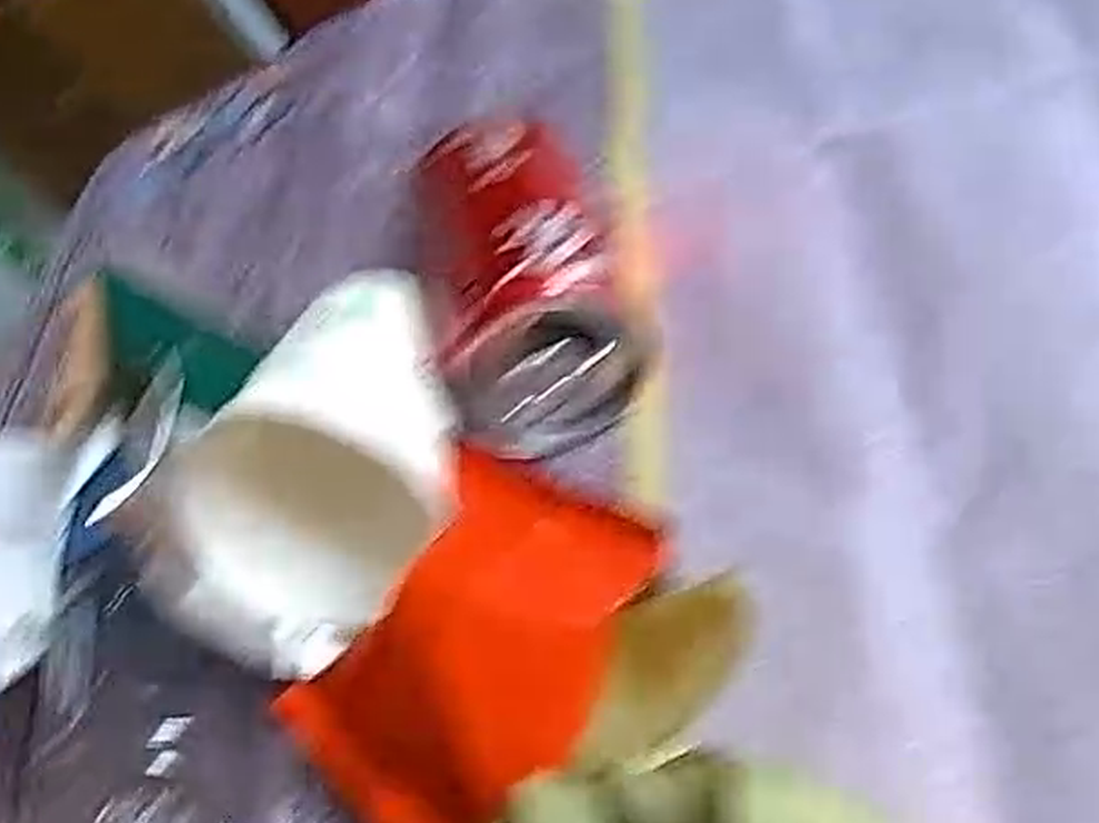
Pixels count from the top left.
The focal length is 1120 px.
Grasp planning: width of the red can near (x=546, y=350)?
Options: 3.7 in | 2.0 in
2.0 in
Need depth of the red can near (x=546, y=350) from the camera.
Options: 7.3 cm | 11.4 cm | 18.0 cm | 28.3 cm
28.3 cm
